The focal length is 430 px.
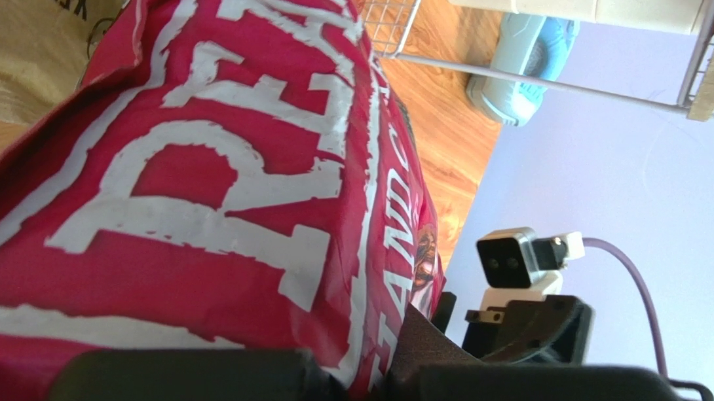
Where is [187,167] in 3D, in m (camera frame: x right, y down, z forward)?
(-0.031, -0.006, 0.078)

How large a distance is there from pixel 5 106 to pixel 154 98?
105mm

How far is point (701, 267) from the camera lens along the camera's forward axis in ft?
2.122

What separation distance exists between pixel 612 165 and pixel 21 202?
0.819m

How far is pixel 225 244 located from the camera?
0.071 meters

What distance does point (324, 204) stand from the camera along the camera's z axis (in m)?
0.079

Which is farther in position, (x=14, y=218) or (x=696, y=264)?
(x=696, y=264)

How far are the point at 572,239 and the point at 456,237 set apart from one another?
1.529ft

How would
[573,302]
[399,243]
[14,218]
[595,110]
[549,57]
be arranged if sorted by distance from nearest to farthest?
[14,218] < [399,243] < [573,302] < [549,57] < [595,110]

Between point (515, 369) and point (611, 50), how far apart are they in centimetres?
87.9

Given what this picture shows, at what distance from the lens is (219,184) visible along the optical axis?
0.078 metres

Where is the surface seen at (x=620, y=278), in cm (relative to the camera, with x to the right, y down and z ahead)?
(45.3, 13.5, 70.7)

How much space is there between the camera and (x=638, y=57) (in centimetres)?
72.1

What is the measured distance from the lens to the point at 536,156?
0.776 m

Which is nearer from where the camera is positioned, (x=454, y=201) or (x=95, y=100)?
(x=95, y=100)

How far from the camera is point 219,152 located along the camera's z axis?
0.082m

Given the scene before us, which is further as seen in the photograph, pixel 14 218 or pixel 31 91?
pixel 31 91

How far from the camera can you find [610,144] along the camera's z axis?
72.4cm

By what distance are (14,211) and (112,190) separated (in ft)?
0.047

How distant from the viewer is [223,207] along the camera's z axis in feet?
0.247

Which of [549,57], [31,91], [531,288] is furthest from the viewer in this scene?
[549,57]

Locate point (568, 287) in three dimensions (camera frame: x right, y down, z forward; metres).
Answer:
(0.381, 0.156, 0.743)

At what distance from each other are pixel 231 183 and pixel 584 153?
792mm
